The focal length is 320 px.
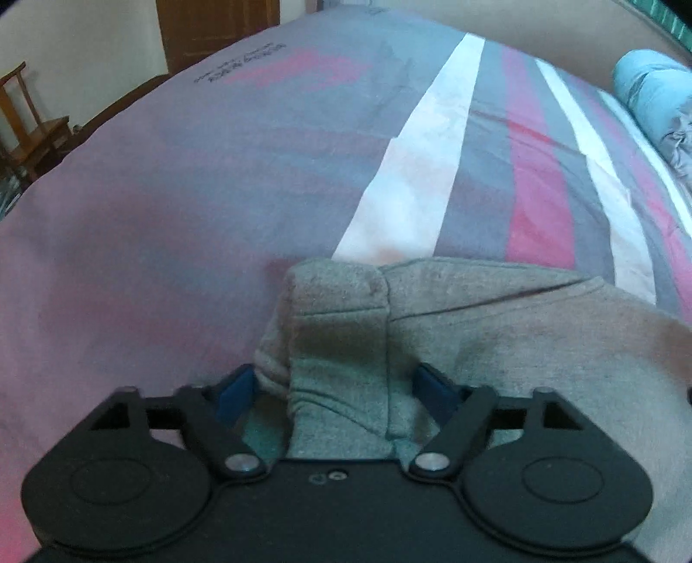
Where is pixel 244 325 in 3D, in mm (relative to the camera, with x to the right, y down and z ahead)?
(-37, 12, 134)

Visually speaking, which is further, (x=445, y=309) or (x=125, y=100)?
(x=125, y=100)

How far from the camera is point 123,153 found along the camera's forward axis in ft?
0.685

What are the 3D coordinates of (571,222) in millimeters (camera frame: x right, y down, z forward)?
(178, -56, 181)

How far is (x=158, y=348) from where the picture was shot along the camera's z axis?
0.415 feet

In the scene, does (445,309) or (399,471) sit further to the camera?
(445,309)

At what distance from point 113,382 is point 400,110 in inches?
11.47

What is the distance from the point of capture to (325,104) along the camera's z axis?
0.243m

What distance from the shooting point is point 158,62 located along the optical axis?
4.394 feet

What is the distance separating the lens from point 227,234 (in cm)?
16.1

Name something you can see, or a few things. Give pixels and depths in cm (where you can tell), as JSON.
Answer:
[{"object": "wooden chair", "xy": [30, 126]}, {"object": "bed", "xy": [194, 208], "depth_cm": 17.1}, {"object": "brown door", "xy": [216, 26]}]

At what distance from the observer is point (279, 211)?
6.70 inches

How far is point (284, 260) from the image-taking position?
152 millimetres

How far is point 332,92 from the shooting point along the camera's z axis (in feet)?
0.848

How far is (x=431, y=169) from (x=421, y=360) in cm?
13.8

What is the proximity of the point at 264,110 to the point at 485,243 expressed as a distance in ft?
0.681

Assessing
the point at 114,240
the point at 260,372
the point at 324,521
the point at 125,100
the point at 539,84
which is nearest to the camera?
the point at 324,521

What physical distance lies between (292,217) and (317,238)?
0.069 feet
